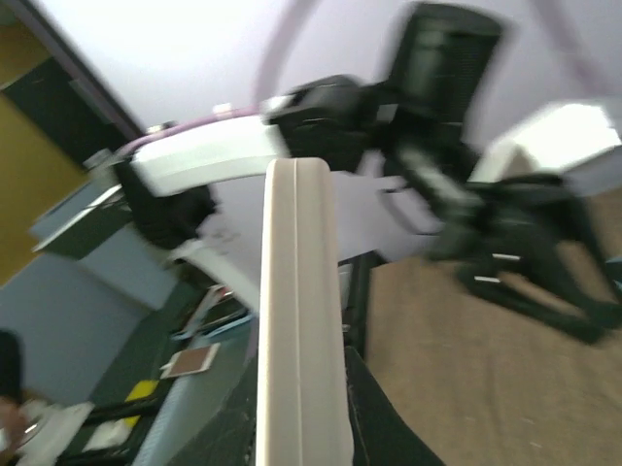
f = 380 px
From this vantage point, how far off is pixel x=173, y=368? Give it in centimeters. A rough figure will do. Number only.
91
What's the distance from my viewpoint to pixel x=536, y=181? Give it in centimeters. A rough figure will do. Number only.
23
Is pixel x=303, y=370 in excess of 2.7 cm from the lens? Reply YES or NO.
YES.
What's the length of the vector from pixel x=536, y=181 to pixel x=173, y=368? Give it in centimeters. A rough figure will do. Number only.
90
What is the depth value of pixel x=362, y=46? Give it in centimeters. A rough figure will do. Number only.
60
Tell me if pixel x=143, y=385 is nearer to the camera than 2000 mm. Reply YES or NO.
NO.
